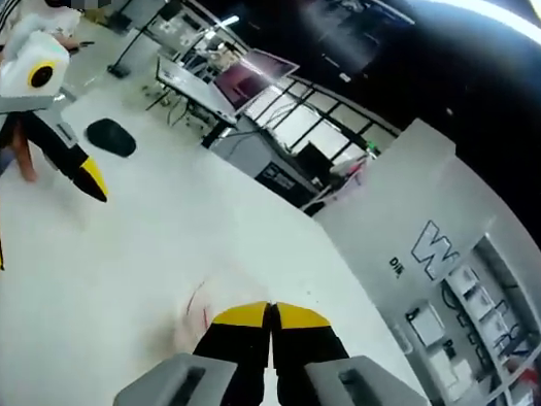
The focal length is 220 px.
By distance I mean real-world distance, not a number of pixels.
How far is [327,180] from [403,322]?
198.1 centimetres

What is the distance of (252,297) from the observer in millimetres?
327

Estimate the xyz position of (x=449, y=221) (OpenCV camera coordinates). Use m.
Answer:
(2.217, 0.221, 2.003)

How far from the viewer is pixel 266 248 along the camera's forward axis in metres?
0.490

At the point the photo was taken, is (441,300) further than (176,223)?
Yes

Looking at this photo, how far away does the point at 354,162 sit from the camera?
8.561ft

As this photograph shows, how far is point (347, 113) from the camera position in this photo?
13.415 ft

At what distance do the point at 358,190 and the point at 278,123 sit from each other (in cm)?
309.7

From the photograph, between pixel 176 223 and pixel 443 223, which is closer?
pixel 176 223

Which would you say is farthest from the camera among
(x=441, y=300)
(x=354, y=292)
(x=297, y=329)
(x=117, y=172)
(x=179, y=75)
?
(x=441, y=300)

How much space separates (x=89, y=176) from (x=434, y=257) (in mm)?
2916

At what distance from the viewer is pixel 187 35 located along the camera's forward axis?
3.645 meters

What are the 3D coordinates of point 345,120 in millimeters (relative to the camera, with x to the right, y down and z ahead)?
(1560, -1713, 4080)

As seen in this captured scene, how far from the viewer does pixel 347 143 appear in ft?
12.800

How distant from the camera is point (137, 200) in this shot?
0.276 meters

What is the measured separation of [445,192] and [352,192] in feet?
4.324

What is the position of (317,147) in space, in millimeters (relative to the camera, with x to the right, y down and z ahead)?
(908, -1051, 3997)

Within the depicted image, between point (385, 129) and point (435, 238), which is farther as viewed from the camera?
point (385, 129)

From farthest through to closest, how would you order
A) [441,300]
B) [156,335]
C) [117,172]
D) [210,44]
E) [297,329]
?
[210,44]
[441,300]
[117,172]
[156,335]
[297,329]

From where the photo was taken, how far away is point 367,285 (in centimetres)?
239.7

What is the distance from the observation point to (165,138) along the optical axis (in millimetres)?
486

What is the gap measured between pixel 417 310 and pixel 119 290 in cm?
252.0

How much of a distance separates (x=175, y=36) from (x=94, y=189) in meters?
5.428
